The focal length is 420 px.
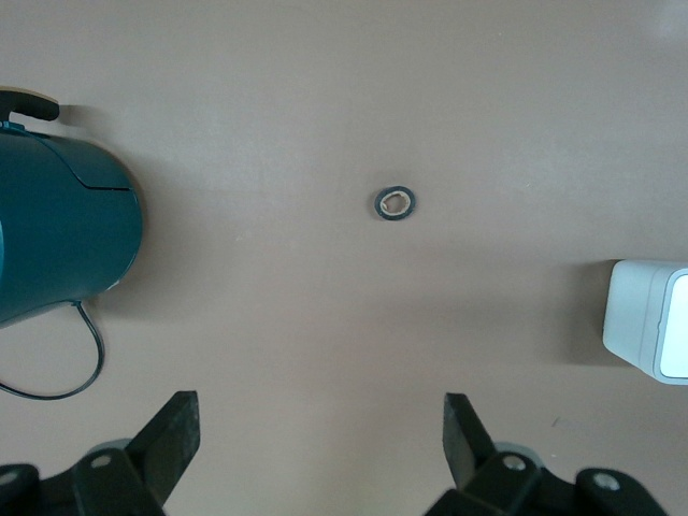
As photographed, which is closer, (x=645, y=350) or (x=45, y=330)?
(x=645, y=350)

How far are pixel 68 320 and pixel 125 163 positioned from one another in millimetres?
254

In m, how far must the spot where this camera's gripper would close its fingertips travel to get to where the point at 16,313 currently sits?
0.399

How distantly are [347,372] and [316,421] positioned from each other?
3.75 inches

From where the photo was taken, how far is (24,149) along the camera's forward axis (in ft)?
1.404

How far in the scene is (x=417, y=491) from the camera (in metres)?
0.669

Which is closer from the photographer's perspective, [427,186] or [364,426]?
[427,186]

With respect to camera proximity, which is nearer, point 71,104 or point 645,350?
point 645,350

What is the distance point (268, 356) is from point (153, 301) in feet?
0.627

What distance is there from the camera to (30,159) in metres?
0.423

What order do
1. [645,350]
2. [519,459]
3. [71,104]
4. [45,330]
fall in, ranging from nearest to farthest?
1. [519,459]
2. [645,350]
3. [71,104]
4. [45,330]

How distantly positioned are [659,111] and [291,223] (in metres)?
0.550

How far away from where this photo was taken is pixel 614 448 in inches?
25.99

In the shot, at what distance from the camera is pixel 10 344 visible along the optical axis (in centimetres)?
63.0

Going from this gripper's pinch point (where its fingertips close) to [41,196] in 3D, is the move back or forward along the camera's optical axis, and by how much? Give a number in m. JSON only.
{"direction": "forward", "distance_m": 0.245}

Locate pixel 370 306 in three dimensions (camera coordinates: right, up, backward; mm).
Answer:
(34, -66, -626)

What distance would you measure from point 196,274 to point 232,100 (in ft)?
0.841

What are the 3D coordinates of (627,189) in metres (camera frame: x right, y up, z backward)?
(0.410, 0.107, -0.604)

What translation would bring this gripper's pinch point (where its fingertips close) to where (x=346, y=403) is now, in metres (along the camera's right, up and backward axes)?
(0.009, -0.157, -0.483)

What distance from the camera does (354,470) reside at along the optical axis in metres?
0.664

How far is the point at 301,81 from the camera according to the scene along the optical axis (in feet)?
1.905

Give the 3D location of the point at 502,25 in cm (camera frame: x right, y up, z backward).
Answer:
(21.5, 32.9, -57.2)

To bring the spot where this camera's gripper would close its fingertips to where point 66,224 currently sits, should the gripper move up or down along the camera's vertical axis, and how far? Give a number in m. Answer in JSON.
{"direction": "up", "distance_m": 0.103}

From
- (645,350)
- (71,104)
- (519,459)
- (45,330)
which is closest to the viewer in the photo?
(519,459)

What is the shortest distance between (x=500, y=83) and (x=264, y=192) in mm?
368

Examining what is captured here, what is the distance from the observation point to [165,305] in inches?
24.56

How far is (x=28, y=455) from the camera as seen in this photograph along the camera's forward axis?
65.8 centimetres
